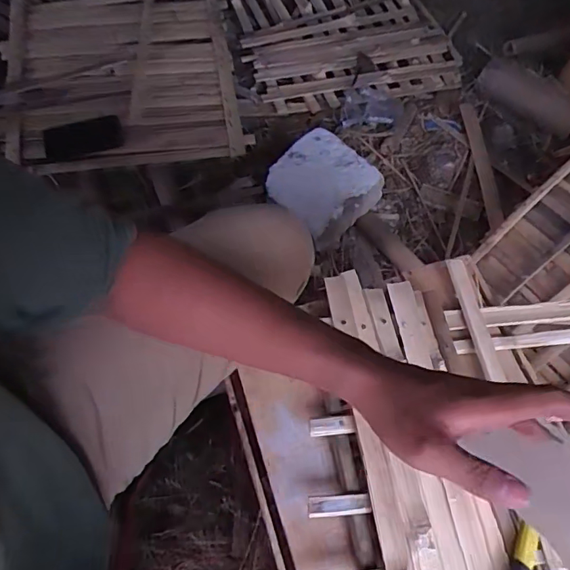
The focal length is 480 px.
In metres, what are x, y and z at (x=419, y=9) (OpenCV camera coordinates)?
(0.341, -0.699, 1.223)

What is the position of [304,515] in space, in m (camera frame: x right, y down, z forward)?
(0.021, 0.250, 0.523)

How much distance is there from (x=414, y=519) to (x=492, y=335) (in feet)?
0.81

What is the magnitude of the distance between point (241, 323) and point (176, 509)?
58.0 cm

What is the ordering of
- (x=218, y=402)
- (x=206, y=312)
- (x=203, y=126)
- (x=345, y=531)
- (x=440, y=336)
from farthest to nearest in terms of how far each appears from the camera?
(x=203, y=126) → (x=218, y=402) → (x=440, y=336) → (x=345, y=531) → (x=206, y=312)

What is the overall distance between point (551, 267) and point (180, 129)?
757 millimetres

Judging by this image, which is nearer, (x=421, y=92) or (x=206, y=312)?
(x=206, y=312)

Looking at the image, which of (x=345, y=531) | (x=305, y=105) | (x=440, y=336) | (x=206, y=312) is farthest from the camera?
(x=305, y=105)

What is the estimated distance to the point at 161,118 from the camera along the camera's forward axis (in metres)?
0.97

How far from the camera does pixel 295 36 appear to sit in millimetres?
1143

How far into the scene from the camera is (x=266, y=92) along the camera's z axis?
1087mm

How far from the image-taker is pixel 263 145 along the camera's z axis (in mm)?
1070

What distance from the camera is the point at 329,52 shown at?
1.14 metres

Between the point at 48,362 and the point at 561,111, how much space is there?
118.1 centimetres

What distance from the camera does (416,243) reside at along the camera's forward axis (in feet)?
3.42

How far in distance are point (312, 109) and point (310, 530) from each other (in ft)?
2.87

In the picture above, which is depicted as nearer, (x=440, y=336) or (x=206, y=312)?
(x=206, y=312)

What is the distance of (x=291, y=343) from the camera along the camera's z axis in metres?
0.36

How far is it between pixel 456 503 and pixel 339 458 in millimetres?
127

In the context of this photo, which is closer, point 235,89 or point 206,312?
point 206,312

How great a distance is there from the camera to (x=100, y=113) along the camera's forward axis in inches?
36.55

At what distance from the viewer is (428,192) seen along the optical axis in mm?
1074

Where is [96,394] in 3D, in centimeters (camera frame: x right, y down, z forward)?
(-18.8, 10.9, 48.1)
